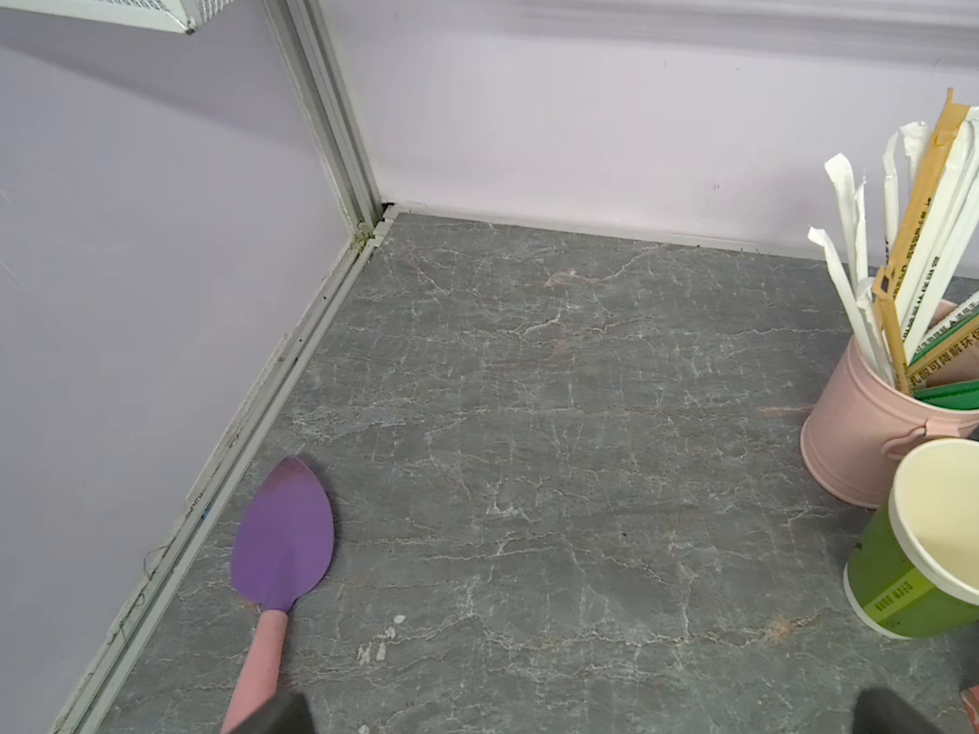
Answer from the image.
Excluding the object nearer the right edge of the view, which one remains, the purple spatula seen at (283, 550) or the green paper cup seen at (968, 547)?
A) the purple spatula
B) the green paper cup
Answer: A)
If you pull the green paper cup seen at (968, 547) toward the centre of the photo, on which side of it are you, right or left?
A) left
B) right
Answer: A)
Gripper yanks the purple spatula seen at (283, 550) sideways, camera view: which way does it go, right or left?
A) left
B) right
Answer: B)
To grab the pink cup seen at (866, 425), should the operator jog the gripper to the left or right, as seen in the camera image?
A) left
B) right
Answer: B)
